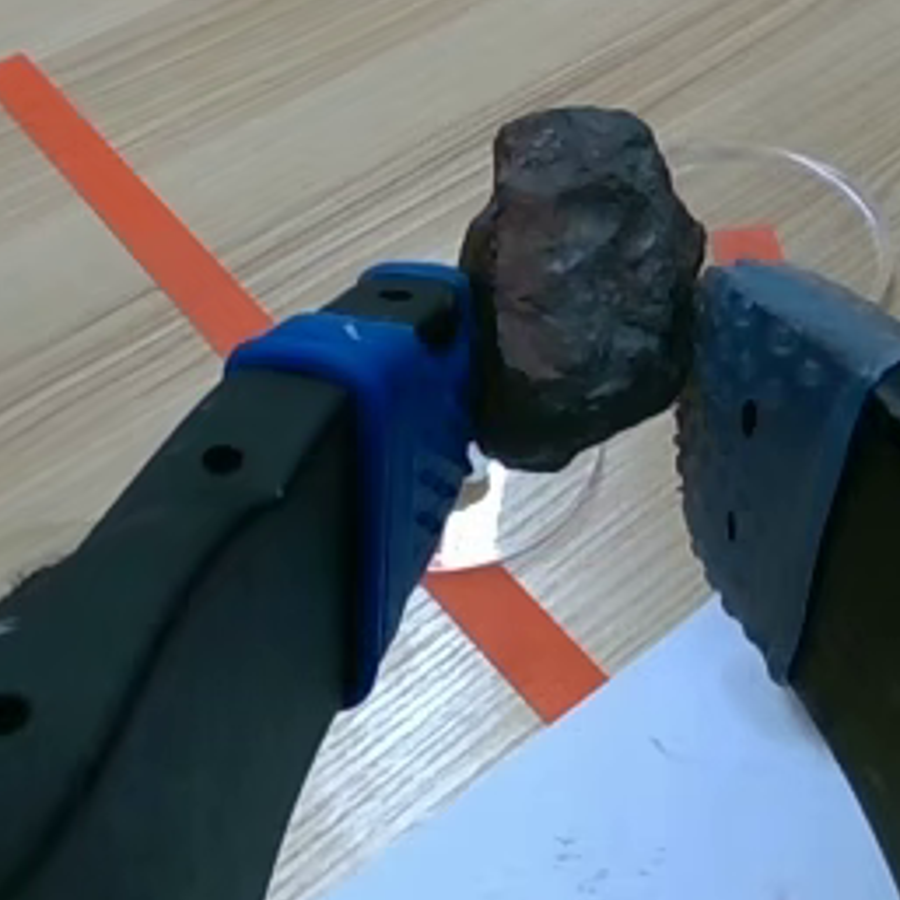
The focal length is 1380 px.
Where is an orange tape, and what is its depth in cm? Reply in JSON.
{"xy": [488, 600], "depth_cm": 35.2}
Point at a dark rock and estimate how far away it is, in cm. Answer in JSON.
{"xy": [579, 253], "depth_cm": 13.9}
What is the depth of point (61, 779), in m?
0.072
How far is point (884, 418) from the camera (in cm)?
11.0
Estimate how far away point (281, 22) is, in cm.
52.0
